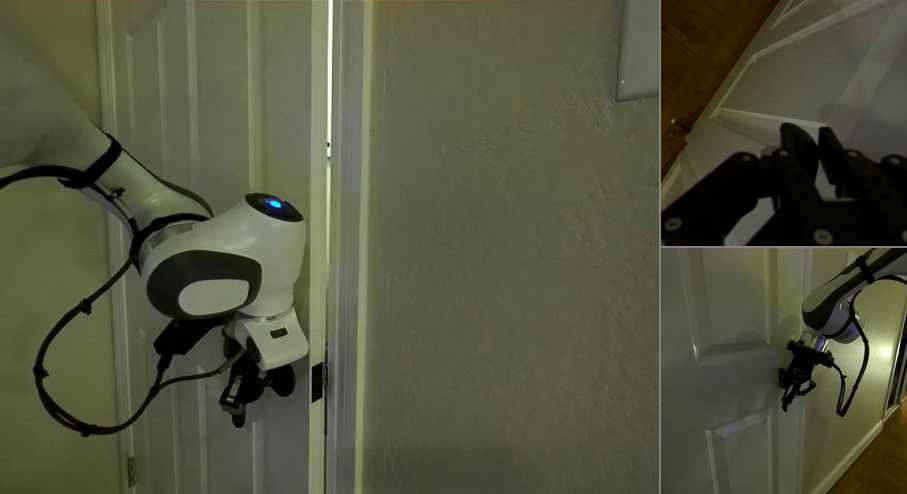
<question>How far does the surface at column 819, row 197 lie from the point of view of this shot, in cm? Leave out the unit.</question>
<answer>9.1</answer>
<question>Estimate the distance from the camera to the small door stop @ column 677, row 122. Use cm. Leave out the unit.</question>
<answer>93.8</answer>
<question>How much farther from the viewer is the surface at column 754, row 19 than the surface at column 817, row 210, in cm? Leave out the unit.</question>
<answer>97.7</answer>
